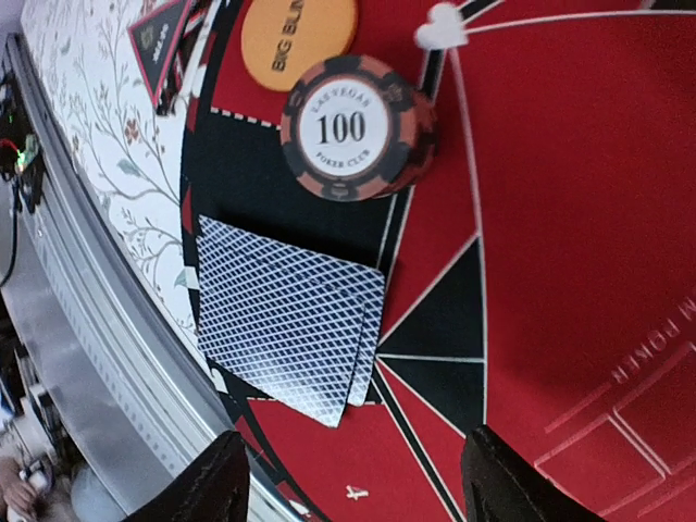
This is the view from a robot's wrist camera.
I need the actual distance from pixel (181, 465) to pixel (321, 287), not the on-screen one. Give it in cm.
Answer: 23.6 centimetres
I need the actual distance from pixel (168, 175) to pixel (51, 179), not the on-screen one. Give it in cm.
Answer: 20.2 centimetres
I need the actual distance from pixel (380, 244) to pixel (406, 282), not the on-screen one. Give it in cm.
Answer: 1.5 centimetres
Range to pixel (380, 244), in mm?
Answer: 121 millimetres
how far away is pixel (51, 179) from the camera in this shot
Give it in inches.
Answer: 10.1 inches
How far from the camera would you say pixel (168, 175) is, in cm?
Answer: 16.8 centimetres
